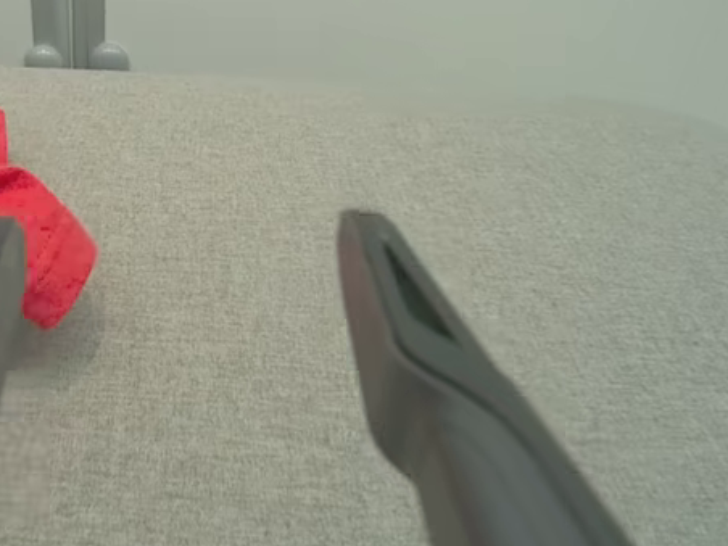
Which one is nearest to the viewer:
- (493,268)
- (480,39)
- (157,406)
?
(157,406)

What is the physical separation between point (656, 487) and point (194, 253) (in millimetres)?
160

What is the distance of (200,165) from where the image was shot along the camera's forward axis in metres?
0.345

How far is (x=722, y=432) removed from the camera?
290mm

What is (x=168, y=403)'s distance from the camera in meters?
0.237

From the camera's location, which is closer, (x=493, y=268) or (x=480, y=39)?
(x=493, y=268)

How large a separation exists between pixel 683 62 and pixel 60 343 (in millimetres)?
840

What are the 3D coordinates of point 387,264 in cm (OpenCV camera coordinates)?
(0.2, -0.1, 10.0)

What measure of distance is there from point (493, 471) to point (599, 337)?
9.52 inches

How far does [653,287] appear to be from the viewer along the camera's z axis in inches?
13.57

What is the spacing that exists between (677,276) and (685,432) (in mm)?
90

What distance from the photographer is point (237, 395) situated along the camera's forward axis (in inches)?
9.72

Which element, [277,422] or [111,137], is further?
[111,137]

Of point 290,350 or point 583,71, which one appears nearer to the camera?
point 290,350

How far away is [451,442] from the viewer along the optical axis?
0.272 feet

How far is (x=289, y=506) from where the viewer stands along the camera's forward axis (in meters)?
0.222

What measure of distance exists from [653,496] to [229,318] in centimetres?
13.3

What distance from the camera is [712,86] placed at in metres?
0.954

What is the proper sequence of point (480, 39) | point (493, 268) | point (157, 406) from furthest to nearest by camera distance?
1. point (480, 39)
2. point (493, 268)
3. point (157, 406)

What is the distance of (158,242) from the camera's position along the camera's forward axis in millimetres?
293

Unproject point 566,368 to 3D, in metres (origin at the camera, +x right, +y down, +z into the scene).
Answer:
(0.064, 0.030, 0.294)

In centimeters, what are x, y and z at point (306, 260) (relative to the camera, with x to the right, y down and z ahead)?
(-2.2, -0.5, 30.6)
